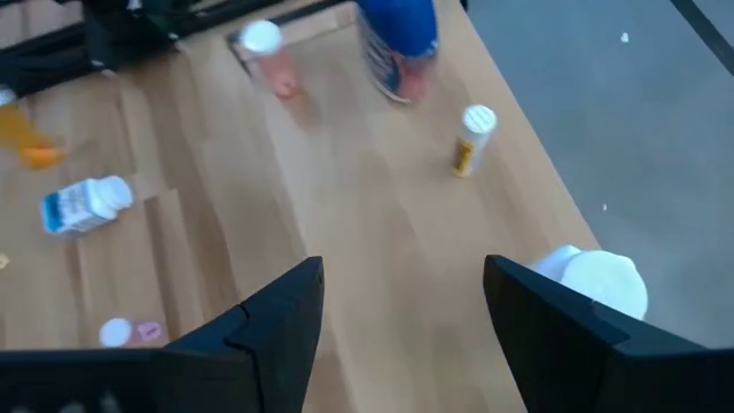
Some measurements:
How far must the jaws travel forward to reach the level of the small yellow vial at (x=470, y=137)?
122 mm.
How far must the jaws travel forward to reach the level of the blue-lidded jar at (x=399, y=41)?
156 mm.
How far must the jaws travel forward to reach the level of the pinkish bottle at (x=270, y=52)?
184 mm.
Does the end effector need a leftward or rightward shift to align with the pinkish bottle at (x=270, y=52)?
Easy: left.
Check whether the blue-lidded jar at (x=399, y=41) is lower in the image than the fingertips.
No.
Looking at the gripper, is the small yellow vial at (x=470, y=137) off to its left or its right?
From what I can see, right.
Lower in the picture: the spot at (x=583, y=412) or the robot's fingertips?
The spot at (x=583, y=412) is lower in the picture.
